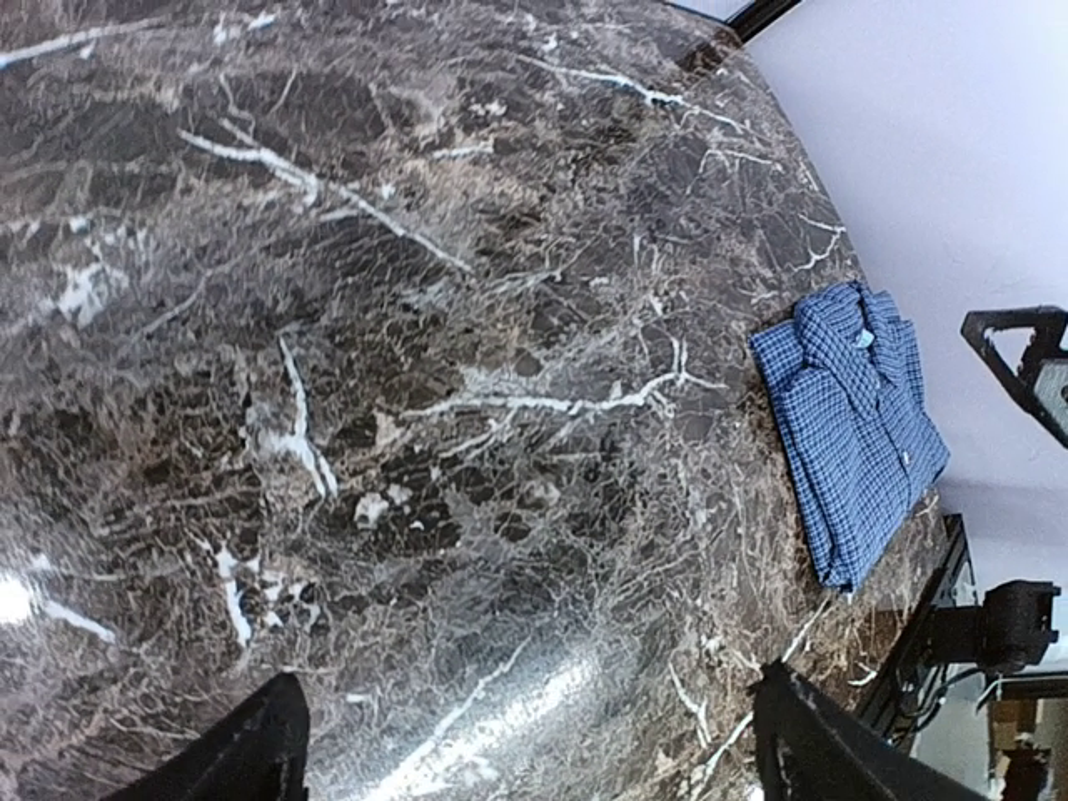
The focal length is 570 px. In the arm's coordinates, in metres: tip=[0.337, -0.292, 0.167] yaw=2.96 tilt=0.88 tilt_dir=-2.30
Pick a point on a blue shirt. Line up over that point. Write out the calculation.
Blue shirt: pixel (840, 366)
Going straight down, the gripper lands at: (336, 628)
Error right in the image ≈ 0.369 m
Error up in the image ≈ 0.171 m
Image right, in the arm's axes = (cos(yaw), sin(yaw)) = (cos(2.96), sin(2.96)) = (-0.984, 0.181)
Image up, in the arm's axes = (-sin(yaw), cos(yaw)) = (-0.181, -0.984)
Move = error right × image right + error up × image up = 0.369 × (-0.984, 0.181) + 0.171 × (-0.181, -0.984) = (-0.394, -0.101) m
New position = tip + move = (0.337, -0.292) + (-0.394, -0.101) = (-0.057, -0.393) m
Length of the move = √((-0.394)² + (-0.101)²) = 0.407 m
Already lined up (within 0.02 m)? 0.407 ≥ 0.02, so no
